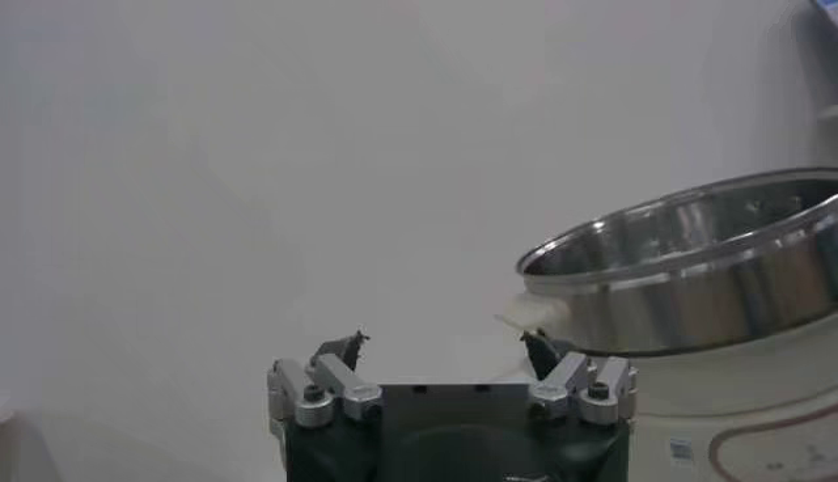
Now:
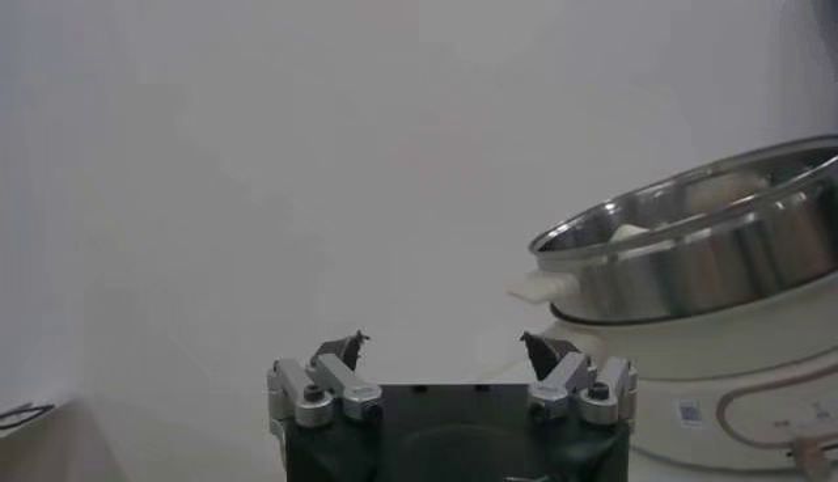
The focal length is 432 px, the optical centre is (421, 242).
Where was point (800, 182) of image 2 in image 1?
[799, 220]
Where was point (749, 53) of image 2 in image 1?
[735, 72]
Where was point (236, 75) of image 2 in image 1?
[214, 73]
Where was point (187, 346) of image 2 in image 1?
[154, 358]
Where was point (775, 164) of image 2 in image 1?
[768, 190]
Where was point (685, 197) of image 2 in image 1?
[676, 218]
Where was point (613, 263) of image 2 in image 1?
[605, 293]
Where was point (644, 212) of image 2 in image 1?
[634, 233]
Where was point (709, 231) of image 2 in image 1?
[705, 266]
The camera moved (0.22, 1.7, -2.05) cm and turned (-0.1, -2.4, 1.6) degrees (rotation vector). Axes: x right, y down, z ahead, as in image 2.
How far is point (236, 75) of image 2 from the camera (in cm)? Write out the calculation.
Match in image 1: (214, 73)
Lens distortion: small
With the camera's turn undone = (214, 73) rotated by (0.1, 2.4, -1.6) degrees = (231, 81)
Shift in y = 81 − 75 = 6 px, too small to triangulate
Estimated depth ≈ 61.2 cm
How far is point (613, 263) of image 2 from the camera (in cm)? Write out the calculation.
Match in image 1: (605, 293)
Lens distortion: small
With the camera's turn undone = (605, 293) rotated by (0.1, 2.4, -1.6) degrees = (628, 288)
Shift in y = 288 − 263 = 25 px
Pixels from centre = 288 − 242 = 46 px
Depth = (focal length × move down − pixels from centre × move ahead) / shift = (432 × 1.7 − 46 × (-2.05)) / 25 = (734.4 − (-94.3)) / 25 = 828.7 / 25 = 33.1 cm
